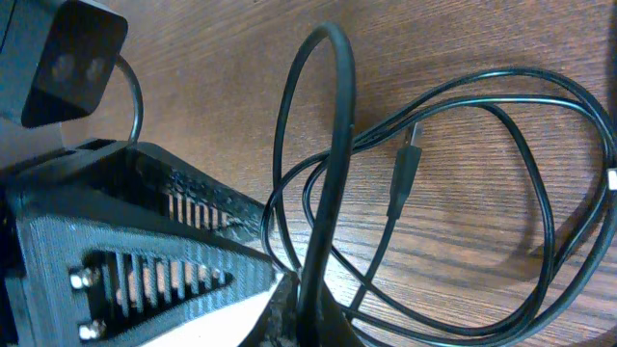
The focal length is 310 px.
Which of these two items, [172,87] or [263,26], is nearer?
[263,26]

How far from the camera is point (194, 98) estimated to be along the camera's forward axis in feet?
0.97

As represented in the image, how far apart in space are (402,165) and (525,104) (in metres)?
0.06

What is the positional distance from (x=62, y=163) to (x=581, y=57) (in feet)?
0.70

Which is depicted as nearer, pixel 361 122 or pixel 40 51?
pixel 40 51

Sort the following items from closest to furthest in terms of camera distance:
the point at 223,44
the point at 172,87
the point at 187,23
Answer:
the point at 223,44 < the point at 187,23 < the point at 172,87

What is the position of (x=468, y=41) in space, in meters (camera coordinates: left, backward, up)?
(-0.078, -0.149, 0.063)

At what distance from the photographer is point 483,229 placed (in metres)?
0.15

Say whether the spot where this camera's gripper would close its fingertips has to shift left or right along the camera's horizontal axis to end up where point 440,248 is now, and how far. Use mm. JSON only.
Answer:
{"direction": "right", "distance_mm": 70}

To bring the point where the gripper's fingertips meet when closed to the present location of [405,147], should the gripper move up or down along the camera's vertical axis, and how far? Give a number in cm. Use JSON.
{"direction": "up", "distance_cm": 4.8}

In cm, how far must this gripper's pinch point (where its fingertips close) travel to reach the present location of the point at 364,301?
11.4

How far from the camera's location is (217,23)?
26.9 cm

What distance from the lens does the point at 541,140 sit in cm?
13.4

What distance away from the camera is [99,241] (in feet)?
0.32

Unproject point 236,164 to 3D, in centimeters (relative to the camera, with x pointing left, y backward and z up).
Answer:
(5.8, -26.1, 0.7)

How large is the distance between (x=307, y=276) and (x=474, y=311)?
12.1 cm

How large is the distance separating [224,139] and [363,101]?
0.14 m

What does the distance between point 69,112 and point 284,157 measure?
0.441 feet

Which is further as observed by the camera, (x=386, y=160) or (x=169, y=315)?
(x=386, y=160)

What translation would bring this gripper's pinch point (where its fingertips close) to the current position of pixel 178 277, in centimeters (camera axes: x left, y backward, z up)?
(4.8, -2.3, -0.5)

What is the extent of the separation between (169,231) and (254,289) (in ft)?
0.13

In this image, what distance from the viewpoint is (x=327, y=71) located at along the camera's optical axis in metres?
0.20

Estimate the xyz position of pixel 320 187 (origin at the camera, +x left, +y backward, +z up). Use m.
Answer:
(-0.010, -0.209, -0.010)

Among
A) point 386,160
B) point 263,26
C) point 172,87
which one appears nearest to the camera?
point 386,160

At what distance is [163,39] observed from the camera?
328mm

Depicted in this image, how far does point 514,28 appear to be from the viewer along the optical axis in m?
0.14

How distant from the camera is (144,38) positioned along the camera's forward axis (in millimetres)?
354
